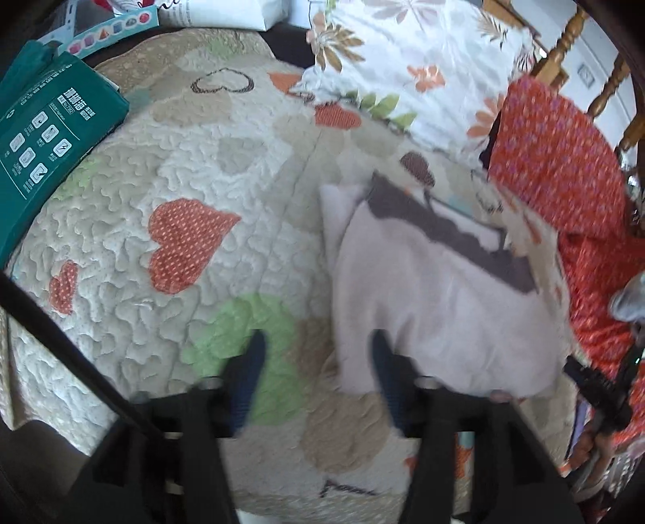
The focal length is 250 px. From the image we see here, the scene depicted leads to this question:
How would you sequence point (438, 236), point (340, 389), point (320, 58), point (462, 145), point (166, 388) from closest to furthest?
1. point (166, 388)
2. point (340, 389)
3. point (438, 236)
4. point (320, 58)
5. point (462, 145)

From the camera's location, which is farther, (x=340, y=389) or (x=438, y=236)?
(x=438, y=236)

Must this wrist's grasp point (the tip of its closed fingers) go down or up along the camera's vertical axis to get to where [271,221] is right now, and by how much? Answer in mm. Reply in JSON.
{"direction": "up", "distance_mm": 80}

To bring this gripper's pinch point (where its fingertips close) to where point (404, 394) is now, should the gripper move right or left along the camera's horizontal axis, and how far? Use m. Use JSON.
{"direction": "right", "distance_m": 0.029}

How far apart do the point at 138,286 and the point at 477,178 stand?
59.4cm

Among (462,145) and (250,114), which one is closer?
(250,114)

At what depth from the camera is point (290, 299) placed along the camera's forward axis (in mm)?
198

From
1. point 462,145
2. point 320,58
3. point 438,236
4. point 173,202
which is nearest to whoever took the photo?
point 173,202

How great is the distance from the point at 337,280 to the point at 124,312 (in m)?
0.175

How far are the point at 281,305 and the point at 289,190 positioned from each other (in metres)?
0.126

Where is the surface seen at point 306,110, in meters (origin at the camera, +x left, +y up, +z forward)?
(0.020, 0.249, 0.329)

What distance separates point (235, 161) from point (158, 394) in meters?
0.234

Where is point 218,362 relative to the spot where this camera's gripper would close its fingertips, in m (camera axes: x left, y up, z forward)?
(0.071, -0.030, 0.025)

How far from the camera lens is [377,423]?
172 millimetres

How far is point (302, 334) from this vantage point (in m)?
0.186

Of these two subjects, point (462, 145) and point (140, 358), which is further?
point (462, 145)

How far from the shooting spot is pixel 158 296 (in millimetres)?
159

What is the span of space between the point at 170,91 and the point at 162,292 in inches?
12.77

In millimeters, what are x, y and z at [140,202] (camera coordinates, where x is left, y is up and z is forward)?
(166, 63, 180)

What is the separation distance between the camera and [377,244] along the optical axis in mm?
232

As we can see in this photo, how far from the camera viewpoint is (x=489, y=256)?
0.964 ft

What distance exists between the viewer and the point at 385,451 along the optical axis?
0.164 m

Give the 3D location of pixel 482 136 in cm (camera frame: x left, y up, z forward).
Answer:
(-34.1, 27.9, 37.9)

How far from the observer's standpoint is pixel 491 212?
1.285 ft

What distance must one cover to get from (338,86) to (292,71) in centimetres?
12.6

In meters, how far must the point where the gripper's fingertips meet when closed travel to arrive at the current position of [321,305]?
0.075

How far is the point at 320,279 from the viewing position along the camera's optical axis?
0.718ft
